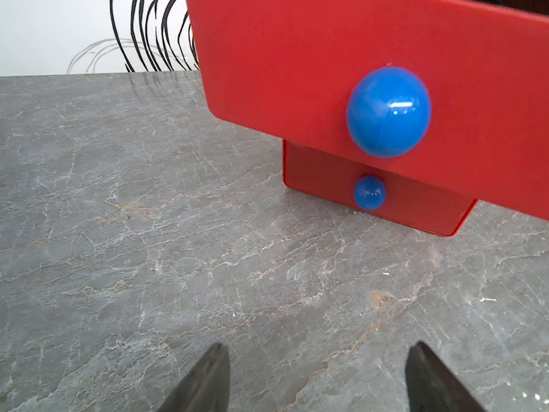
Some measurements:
(1) Should the hand be moved left or right to match up with the pulled-out drawer located at (x=494, y=97)?
(1) left
(2) right
Solution: 2
(2) Please report the up or down distance, in the wrist camera image, between the gripper's pointing line and the pulled-out drawer located at (x=494, y=97).
(1) 6.5 centimetres down
(2) 6.5 centimetres up
Solution: 2
(3) how far is the pulled-out drawer located at (x=494, y=97) in front of gripper along the direction its pointing
(1) 20.2 centimetres
(2) 43.3 centimetres
(3) 9.4 centimetres
(4) 4.4 centimetres
Solution: 4
